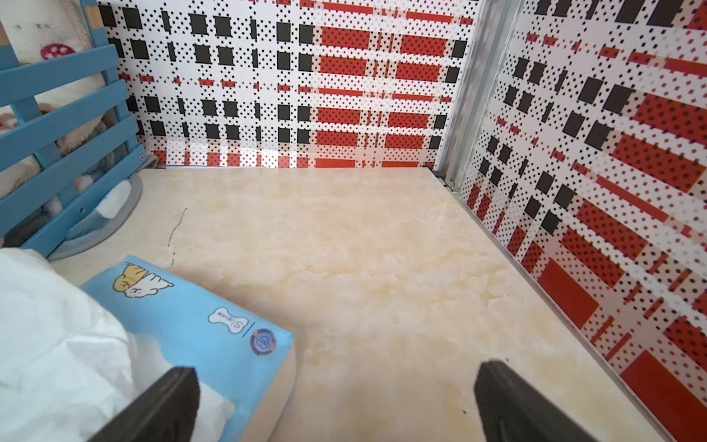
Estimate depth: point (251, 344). ~16.6 cm
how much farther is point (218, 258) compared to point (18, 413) ~18.5 cm
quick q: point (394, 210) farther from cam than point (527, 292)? yes
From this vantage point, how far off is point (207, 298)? ~18.4 cm
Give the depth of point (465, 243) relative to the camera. ~36.8 cm
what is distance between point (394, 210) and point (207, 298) ~27.2 cm
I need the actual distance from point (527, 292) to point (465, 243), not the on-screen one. ~7.8 cm
